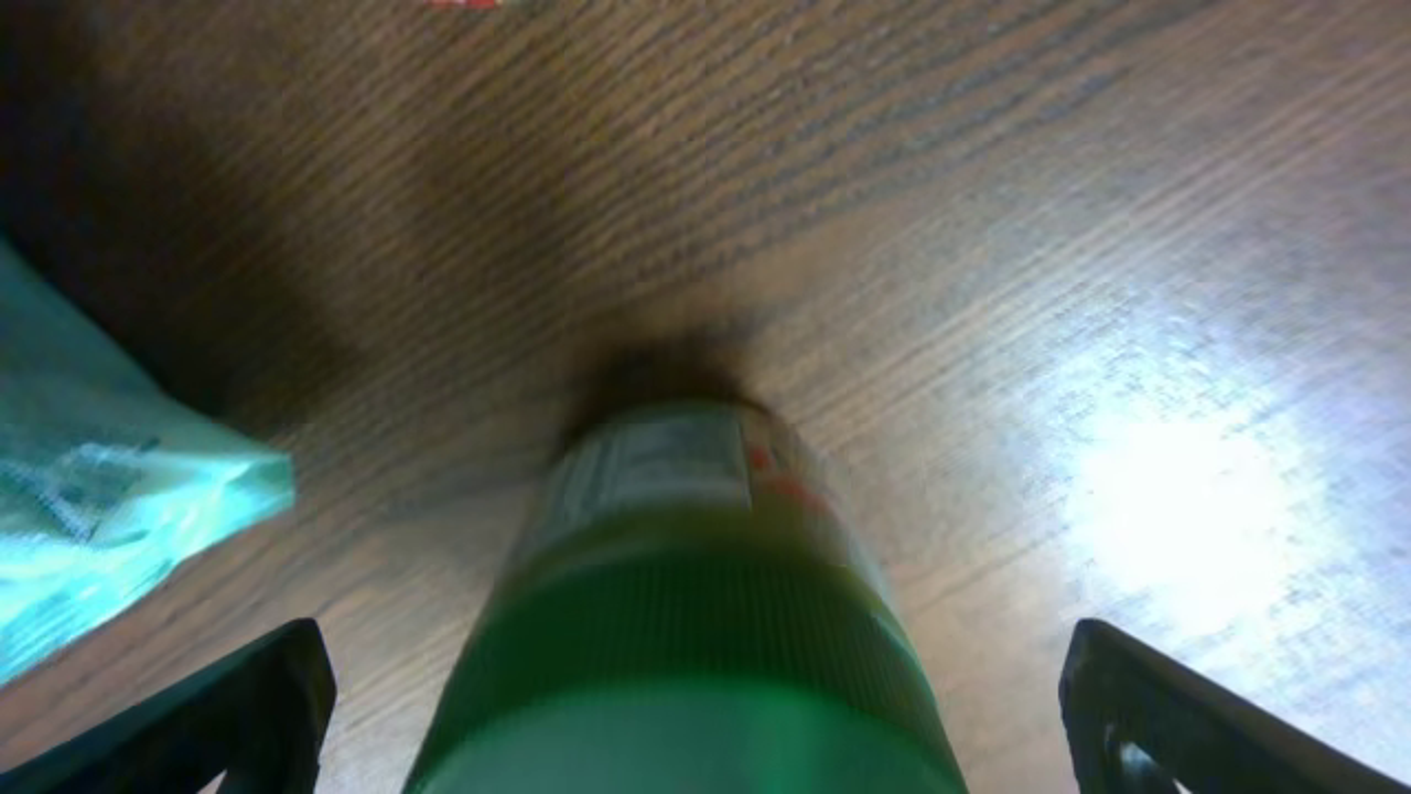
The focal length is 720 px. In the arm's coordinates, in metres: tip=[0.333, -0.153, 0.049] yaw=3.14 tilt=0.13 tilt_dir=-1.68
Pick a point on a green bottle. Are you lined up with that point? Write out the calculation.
Green bottle: at (688, 662)
Going straight down, the gripper lands at: (696, 480)
Gap right in the picture ≈ -0.001 m
Gap up in the picture ≈ 0.017 m (as if seen from straight overhead; perspective puts the point's pixel below the landing spot)
Picture right, in the arm's axes = (cos(yaw), sin(yaw)) = (cos(3.14), sin(3.14)) = (-1.000, 0.002)
Picture up, in the arm's axes = (-sin(yaw), cos(yaw)) = (-0.002, -1.000)
Move = gap right × picture right + gap up × picture up = -0.001 × (-1.000, 0.002) + 0.017 × (-0.002, -1.000) = (0.001, -0.017) m
Target = tip + move = (0.333, -0.153) + (0.001, -0.017) = (0.334, -0.170) m
Length of the move = √(0.001² + (-0.017)²) = 0.017 m
Lined up (within 0.02 m)? 0.017 < 0.02, so yes
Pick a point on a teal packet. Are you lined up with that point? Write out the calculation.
Teal packet: at (135, 484)
Going straight down, the gripper lands at: (696, 480)
Gap right in the picture ≈ -0.095 m
Gap up in the picture ≈ 0.011 m
Picture right, in the arm's axes = (cos(yaw), sin(yaw)) = (cos(3.14), sin(3.14)) = (-1.000, 0.002)
Picture up, in the arm's axes = (-sin(yaw), cos(yaw)) = (-0.002, -1.000)
Move = gap right × picture right + gap up × picture up = -0.095 × (-1.000, 0.002) + 0.011 × (-0.002, -1.000) = (0.095, -0.011) m
Target = tip + move = (0.333, -0.153) + (0.095, -0.011) = (0.428, -0.164) m
Length of the move = √(0.095² + (-0.011)²) = 0.096 m
Lined up (within 0.02 m)? 0.096 ≥ 0.02, so no
